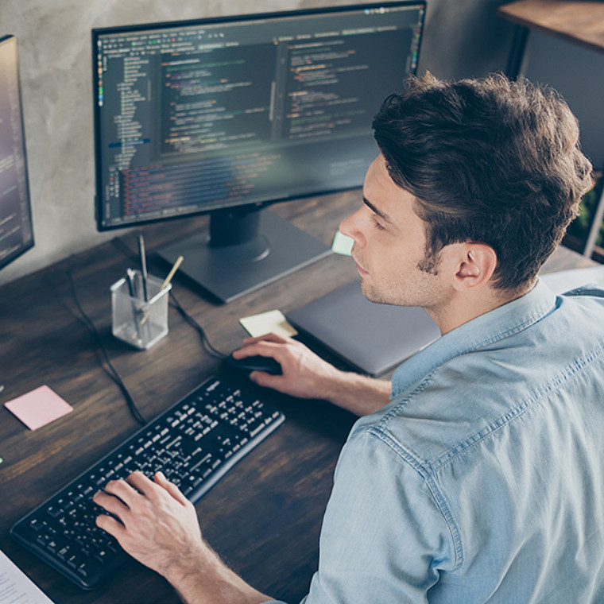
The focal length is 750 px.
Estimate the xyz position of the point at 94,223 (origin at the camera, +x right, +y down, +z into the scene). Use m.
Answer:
(-0.46, -0.17, 1.65)

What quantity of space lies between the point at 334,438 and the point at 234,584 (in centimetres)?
33

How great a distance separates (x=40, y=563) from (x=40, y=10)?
94 centimetres

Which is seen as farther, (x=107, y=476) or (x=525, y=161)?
(x=107, y=476)

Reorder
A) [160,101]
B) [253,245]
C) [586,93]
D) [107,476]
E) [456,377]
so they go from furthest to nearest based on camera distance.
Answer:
1. [586,93]
2. [253,245]
3. [160,101]
4. [107,476]
5. [456,377]

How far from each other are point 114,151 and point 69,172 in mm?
245

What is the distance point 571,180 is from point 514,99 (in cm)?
12

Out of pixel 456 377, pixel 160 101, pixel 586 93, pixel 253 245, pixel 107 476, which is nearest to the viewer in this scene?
pixel 456 377

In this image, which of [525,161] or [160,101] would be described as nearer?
[525,161]

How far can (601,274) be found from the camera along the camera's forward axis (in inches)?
62.9

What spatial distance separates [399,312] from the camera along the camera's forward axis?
1.49 m

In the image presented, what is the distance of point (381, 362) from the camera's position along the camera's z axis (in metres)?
1.38

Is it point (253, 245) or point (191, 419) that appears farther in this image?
point (253, 245)

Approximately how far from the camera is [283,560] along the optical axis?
3.40 ft

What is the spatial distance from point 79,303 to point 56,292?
0.06m

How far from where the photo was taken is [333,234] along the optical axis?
1.74 metres

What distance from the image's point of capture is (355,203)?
187 cm

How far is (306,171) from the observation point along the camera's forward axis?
1588 millimetres

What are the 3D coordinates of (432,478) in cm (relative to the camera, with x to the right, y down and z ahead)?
(14, 19, 79)

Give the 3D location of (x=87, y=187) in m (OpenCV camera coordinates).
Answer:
(-0.46, -0.24, 1.60)

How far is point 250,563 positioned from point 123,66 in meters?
0.83

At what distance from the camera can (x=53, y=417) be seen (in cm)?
123

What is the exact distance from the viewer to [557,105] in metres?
1.00
